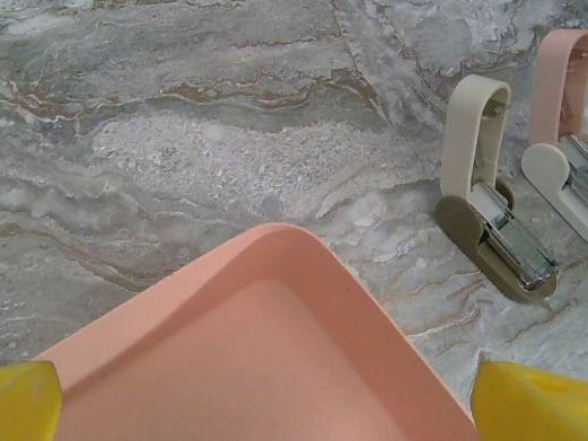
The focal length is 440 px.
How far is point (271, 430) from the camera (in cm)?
17.6
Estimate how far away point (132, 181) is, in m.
0.226
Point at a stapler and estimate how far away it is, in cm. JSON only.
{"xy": [567, 118], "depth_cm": 23.0}
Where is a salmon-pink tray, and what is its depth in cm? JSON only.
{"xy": [345, 311], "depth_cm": 17.6}
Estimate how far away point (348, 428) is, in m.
0.179
